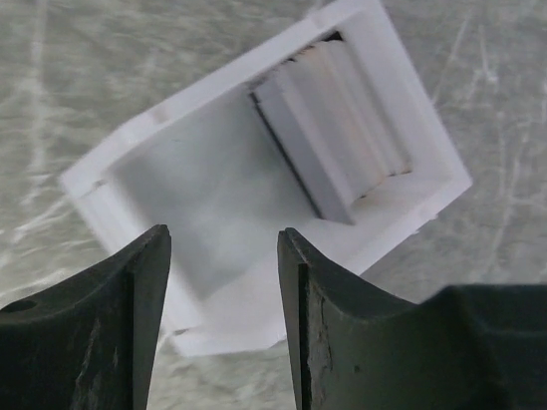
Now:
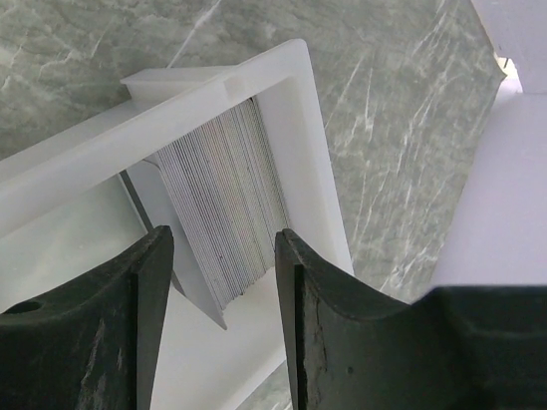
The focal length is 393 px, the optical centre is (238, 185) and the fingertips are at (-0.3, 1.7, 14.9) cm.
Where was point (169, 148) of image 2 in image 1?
[284, 72]
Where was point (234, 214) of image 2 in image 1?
[350, 135]
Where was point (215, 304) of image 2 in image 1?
[344, 208]
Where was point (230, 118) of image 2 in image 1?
[330, 55]
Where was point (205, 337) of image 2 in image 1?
[339, 234]
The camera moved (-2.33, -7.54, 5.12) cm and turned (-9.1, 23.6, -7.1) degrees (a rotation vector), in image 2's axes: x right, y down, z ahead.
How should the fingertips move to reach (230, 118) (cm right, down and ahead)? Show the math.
In image 1: (330, 55)
Lens distortion: small
Corrected for the turn = (330, 55) rotated by (9.1, -23.6, 7.1) degrees = (187, -13)
Disparity in y = -13 − 118 = -131 px
Pixels from centre = -13 − 185 = -198 px
Depth = (focal length × move down − pixels from centre × move ahead) ÷ disparity = (393 × (-7.54) − (-198) × 5.12) ÷ (-131) = (-2963.22 − (-1013.76)) ÷ (-131) = -1949.46 ÷ (-131) = 14.9 cm
Right of the camera = (x − centre x) × depth ÷ focal length = (230 − 238) × 14.9 ÷ 393 = -0.3 cm
Down from the camera = (y − centre y) × depth ÷ focal length = (118 − 185) × 14.9 ÷ 393 = -2.5 cm
From the fingertips = (right, down, depth) − fingertips = (-0.3, -2.5, 14.9) − (-0.3, 1.7, 14.9) = (0.0, -4.2, 0.0) cm
Is that point where the fingertips would close? no
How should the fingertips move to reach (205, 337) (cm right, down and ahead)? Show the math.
In image 1: (339, 234)
Lens distortion: small
Corrected for the turn = (339, 234) rotated by (9.1, -23.6, 7.1) degrees = (172, 172)
Disparity in y = 172 − 337 = -165 px
Pixels from centre = 172 − 185 = -13 px
Depth = (focal length × move down − pixels from centre × move ahead) ÷ disparity = (393 × (-7.54) − (-13) × 5.12) ÷ (-165) = (-2963.22 − (-66.56)) ÷ (-165) = -2896.66 ÷ (-165) = 17.6 cm
Right of the camera = (x − centre x) × depth ÷ focal length = (205 − 238) × 17.6 ÷ 393 = -1.5 cm
Down from the camera = (y − centre y) × depth ÷ focal length = (337 − 185) × 17.6 ÷ 393 = 6.8 cm
From the fingertips = (right, down, depth) − fingertips = (-1.5, 6.8, 17.6) − (-0.3, 1.7, 14.9) = (-1.2, 5.1, 2.7) cm
Is that point where the fingertips would close? no
